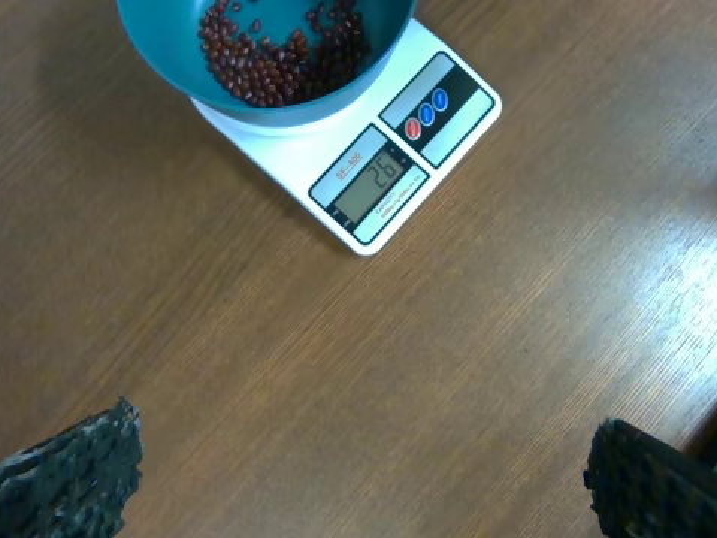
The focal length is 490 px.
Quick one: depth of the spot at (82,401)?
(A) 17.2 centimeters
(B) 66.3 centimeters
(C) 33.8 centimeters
C
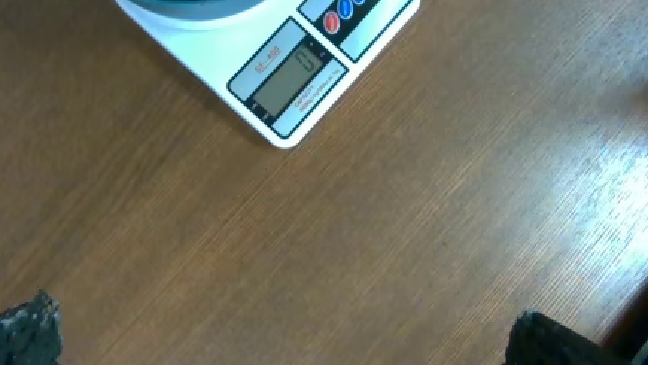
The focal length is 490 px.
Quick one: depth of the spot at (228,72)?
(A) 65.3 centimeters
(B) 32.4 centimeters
B
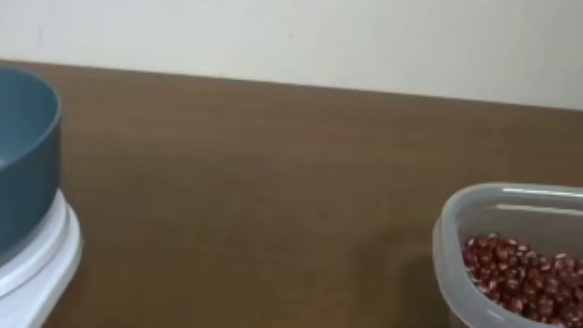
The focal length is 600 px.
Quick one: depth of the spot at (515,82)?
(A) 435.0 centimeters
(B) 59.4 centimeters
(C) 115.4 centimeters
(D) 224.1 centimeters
B
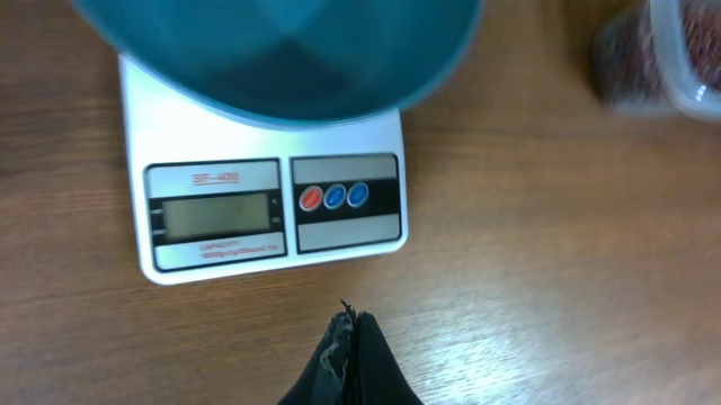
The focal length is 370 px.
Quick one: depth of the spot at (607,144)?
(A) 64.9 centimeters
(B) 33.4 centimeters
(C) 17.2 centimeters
B
